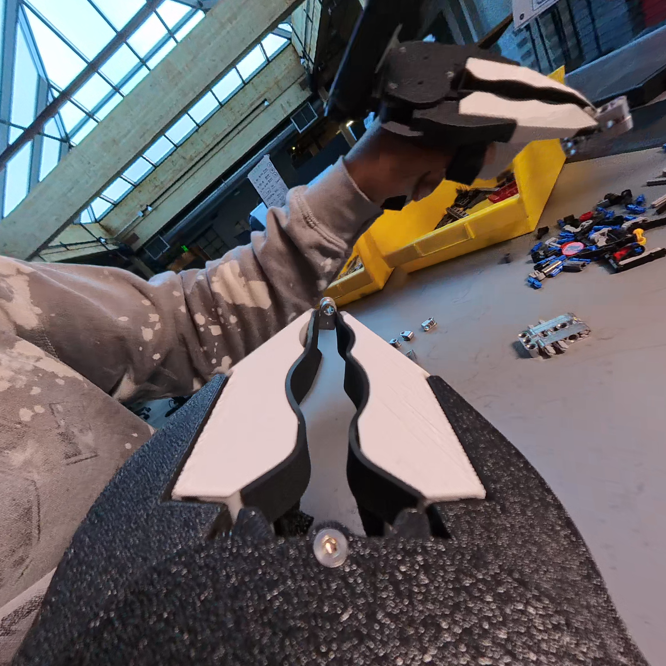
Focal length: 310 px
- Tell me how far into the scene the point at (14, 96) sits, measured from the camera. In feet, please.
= 15.1
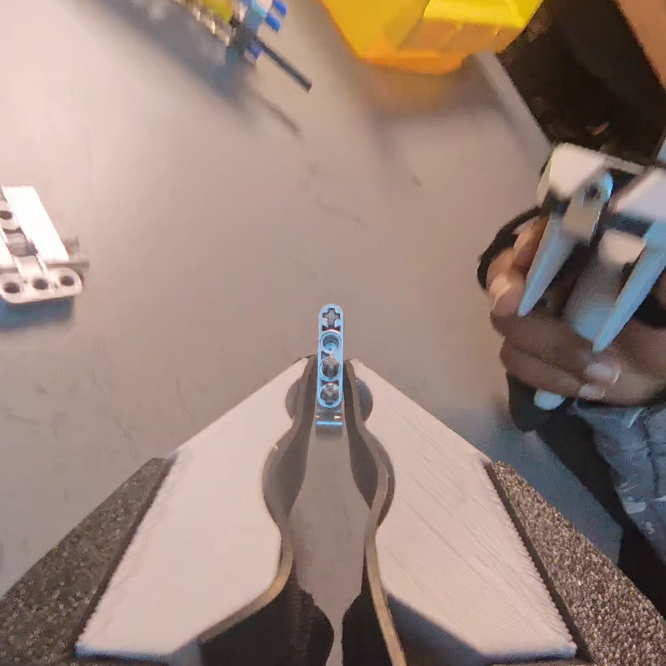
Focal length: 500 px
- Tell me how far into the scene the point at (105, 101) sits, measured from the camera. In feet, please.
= 0.7
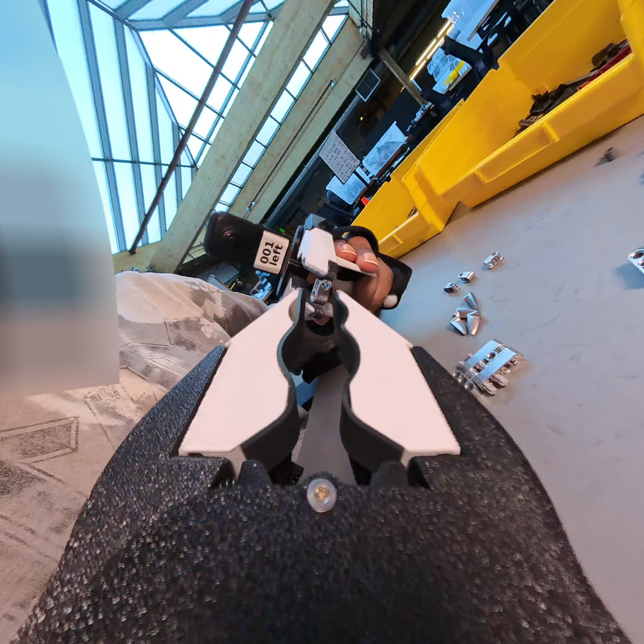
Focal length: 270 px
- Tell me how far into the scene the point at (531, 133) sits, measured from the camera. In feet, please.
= 0.9
